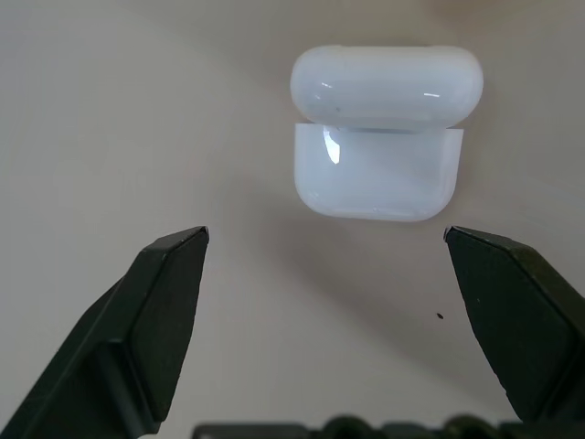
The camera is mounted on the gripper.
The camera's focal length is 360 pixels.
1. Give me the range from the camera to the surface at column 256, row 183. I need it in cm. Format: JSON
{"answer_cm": 12.4}
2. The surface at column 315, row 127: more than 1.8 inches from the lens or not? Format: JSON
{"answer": true}
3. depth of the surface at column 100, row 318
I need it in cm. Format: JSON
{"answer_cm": 6.2}
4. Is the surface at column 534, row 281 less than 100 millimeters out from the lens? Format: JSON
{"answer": true}
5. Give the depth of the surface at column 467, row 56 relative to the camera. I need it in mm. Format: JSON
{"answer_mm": 86}
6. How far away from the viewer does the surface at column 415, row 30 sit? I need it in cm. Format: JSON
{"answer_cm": 10.6}
